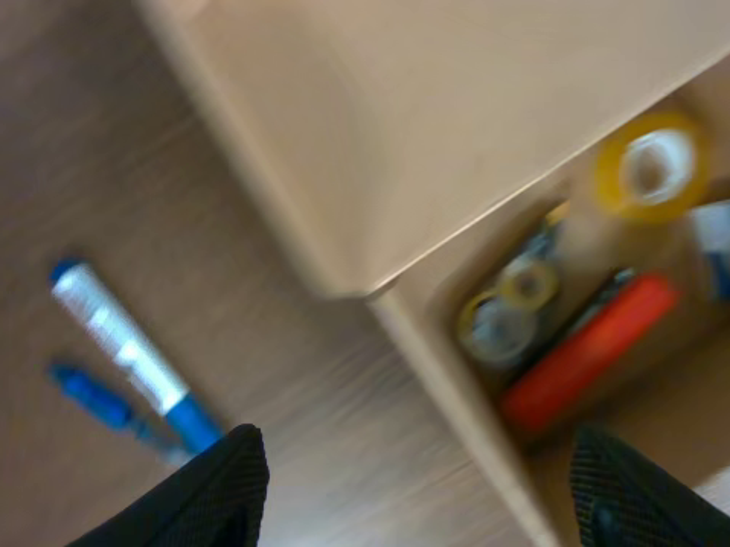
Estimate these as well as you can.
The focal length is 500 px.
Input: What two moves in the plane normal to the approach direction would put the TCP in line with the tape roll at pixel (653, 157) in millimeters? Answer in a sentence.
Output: Move the gripper 118 millimetres to the right and 14 millimetres up.
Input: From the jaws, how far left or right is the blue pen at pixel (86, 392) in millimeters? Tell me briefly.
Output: That's 194 millimetres to the left.
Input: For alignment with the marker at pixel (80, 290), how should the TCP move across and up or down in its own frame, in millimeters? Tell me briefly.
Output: Go 189 millimetres to the left and 54 millimetres down.
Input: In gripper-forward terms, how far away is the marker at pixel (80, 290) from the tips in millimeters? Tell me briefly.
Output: 167 millimetres in the pointing direction.
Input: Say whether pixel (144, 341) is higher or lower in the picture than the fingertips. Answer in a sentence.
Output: In the picture, pixel (144, 341) appears higher than the fingertips.
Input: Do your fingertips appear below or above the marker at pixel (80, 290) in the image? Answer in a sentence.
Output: The fingertips appear below the marker at pixel (80, 290) in the image.
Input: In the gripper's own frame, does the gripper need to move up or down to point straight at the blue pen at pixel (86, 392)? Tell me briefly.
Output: You'd move down.
